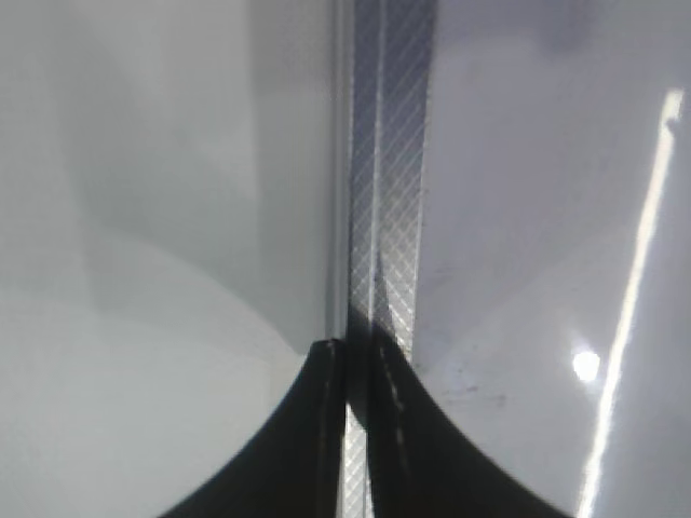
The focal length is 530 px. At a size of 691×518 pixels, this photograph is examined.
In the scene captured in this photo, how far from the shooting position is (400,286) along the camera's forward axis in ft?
0.39

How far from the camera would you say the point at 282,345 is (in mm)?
121

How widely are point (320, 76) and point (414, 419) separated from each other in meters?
0.06

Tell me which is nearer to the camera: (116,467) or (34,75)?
(34,75)

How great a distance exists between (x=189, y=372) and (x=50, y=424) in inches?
1.24

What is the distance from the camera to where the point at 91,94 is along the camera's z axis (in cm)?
9.5

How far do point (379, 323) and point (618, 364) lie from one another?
0.223 ft

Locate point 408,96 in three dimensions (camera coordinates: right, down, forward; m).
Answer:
(0.012, -0.028, 0.104)

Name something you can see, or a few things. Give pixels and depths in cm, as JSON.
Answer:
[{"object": "frame strip", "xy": [394, 162], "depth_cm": 10.8}]

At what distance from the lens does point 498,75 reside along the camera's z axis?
0.347 feet

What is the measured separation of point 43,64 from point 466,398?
0.12 m

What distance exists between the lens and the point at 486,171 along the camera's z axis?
0.371 feet

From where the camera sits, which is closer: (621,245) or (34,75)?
(34,75)

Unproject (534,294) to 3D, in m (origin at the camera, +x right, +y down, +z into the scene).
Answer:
(0.045, 0.013, 0.127)

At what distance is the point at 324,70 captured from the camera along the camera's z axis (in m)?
0.10

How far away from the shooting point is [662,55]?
0.365ft

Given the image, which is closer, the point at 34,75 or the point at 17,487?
the point at 34,75

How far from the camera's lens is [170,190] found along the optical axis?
103 millimetres
